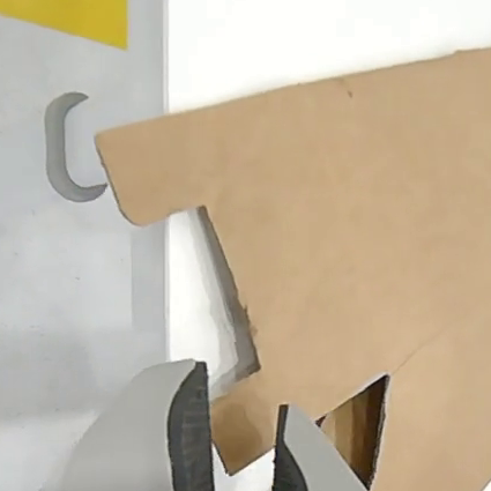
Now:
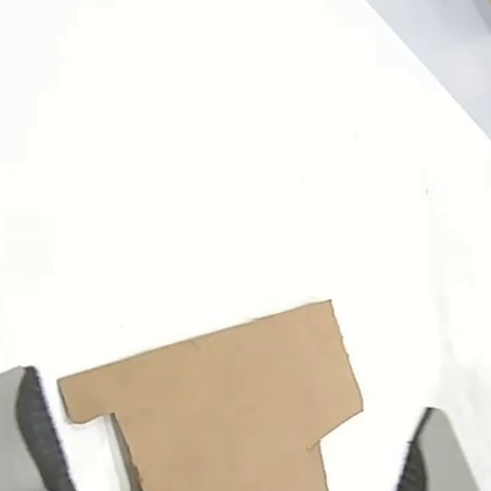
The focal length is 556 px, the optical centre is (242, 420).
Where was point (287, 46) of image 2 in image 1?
out of view
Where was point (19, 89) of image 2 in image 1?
out of view
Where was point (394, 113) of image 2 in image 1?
out of view
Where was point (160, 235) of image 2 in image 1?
out of view
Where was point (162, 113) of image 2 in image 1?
out of view
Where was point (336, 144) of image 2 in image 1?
out of view
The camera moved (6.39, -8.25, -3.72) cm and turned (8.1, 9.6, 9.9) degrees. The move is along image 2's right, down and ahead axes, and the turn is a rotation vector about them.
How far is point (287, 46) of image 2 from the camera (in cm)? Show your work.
In image 1: out of view, so can't triangulate
Estimated depth ≈ 36.2 cm
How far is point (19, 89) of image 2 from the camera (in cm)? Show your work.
In image 1: out of view, so can't triangulate
Estimated depth ≈ 19.9 cm
